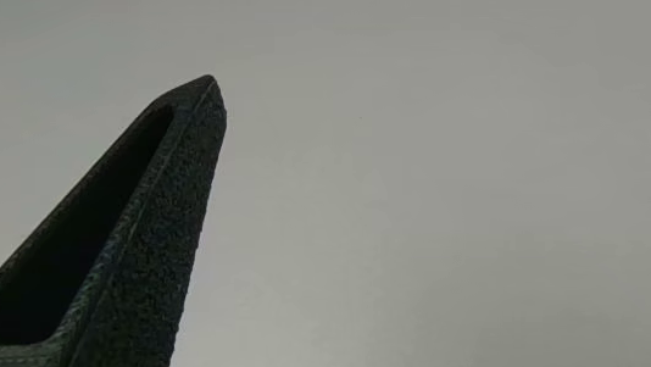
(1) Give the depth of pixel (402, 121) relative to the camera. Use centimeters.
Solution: I'd estimate 31.2 centimeters.
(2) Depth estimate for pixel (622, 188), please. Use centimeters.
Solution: About 26.8 centimeters.
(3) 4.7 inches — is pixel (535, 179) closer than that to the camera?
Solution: no
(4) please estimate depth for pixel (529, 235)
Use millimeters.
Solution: Looks like 262 millimeters.
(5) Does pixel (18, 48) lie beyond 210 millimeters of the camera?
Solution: yes
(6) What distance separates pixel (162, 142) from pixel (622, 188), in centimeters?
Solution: 20.4 centimeters
